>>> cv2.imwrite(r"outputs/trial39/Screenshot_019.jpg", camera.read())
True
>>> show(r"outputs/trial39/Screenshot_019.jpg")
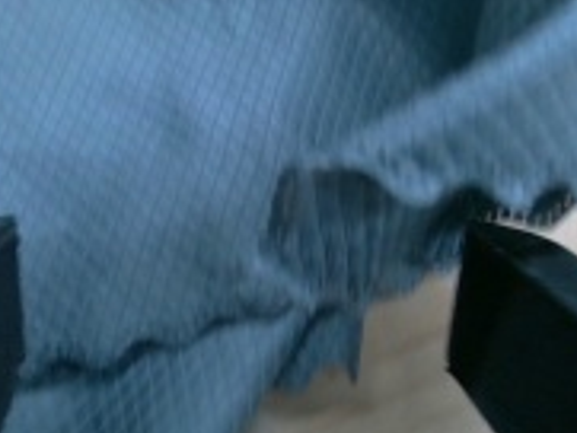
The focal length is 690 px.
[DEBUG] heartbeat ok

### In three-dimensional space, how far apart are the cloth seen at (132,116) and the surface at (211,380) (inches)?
about 2 inches

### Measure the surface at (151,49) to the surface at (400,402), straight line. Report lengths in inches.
about 3 inches

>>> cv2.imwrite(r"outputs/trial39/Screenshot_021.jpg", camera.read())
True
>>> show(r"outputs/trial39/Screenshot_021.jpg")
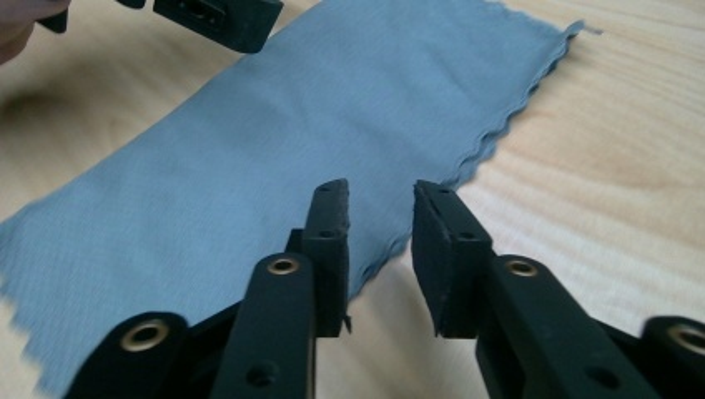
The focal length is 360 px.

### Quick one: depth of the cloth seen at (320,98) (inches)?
about 7 inches

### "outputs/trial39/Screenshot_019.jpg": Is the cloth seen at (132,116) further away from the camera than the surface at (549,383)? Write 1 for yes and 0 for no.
1

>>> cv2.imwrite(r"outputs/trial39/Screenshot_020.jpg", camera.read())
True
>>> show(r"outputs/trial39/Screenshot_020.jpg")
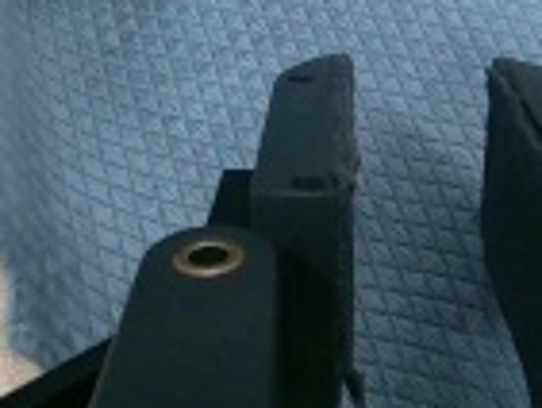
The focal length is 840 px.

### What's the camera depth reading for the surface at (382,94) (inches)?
about 5 inches

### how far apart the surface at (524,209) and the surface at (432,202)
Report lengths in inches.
about 1 inch

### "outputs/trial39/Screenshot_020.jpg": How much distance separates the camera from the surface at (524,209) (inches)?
about 3 inches

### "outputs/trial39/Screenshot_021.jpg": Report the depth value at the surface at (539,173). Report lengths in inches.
about 5 inches

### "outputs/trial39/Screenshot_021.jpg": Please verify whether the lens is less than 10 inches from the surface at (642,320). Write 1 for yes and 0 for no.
1

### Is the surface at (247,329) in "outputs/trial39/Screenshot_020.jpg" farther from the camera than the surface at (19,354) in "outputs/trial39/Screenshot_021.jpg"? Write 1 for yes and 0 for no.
0

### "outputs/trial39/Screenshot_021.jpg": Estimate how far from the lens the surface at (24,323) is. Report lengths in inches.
about 5 inches

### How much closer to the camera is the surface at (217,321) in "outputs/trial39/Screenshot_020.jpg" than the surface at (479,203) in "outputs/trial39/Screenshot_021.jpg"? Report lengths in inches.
3 inches

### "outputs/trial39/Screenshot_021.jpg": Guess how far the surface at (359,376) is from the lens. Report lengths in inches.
about 4 inches

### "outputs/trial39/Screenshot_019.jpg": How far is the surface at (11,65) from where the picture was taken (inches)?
about 5 inches

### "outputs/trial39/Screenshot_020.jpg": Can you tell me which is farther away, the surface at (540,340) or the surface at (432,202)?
the surface at (432,202)

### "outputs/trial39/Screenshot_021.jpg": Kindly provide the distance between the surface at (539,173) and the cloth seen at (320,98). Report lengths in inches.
about 4 inches

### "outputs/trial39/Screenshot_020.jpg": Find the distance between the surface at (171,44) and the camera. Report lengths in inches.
about 4 inches

